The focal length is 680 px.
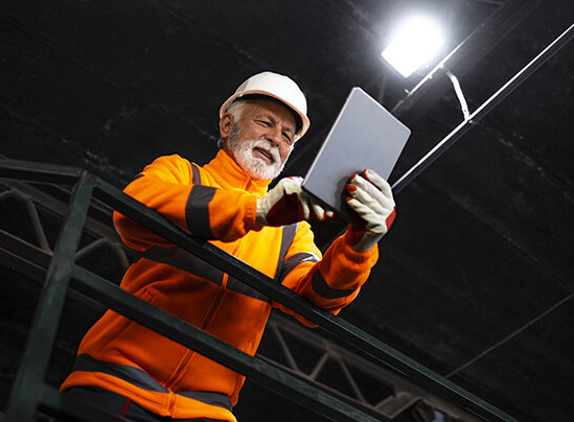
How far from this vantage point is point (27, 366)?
4.14 feet

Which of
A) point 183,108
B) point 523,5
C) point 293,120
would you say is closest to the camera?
point 293,120

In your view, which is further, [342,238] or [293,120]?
[293,120]

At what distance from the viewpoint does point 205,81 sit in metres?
5.21

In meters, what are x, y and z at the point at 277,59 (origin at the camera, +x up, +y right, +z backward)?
(1.14, -0.07, -5.09)

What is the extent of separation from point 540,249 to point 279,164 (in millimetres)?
4123

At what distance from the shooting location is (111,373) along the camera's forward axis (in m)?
1.92

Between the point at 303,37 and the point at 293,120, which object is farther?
the point at 303,37

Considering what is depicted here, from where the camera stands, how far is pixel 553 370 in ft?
23.2

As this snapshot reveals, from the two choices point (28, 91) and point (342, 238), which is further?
point (28, 91)

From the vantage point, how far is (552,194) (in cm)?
567

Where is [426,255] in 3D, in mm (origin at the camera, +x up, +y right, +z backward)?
(-401, 1256, -6152)

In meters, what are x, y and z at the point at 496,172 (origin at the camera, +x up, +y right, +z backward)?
(0.31, 1.71, -5.56)

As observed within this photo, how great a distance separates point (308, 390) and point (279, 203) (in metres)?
0.54

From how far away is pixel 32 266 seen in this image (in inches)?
223

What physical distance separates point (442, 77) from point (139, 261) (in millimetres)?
3227

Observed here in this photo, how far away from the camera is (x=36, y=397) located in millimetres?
1242

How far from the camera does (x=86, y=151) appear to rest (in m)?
5.72

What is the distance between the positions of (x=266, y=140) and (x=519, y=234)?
13.0 ft

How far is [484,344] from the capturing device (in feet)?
22.4

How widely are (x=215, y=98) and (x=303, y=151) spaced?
2.64 ft

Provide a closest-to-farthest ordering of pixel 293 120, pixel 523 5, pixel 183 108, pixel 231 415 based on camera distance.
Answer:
pixel 231 415
pixel 293 120
pixel 523 5
pixel 183 108

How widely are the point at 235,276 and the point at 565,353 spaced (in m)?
5.91
